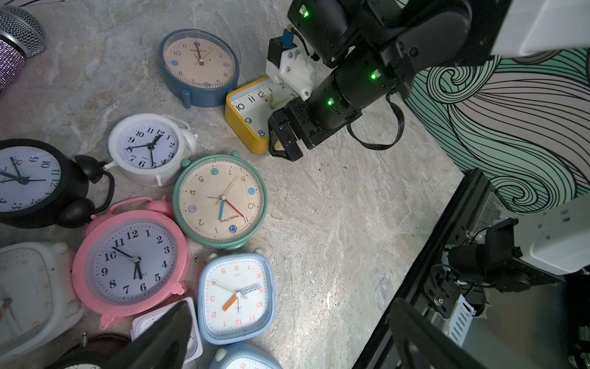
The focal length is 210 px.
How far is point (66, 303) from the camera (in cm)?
19.7
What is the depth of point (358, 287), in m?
0.341
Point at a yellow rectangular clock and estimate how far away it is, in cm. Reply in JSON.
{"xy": [250, 103], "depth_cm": 34.5}
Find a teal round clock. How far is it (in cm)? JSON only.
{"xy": [220, 200], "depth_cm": 28.9}
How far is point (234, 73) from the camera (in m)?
0.370
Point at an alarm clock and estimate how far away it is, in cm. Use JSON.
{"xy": [132, 260], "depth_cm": 23.4}
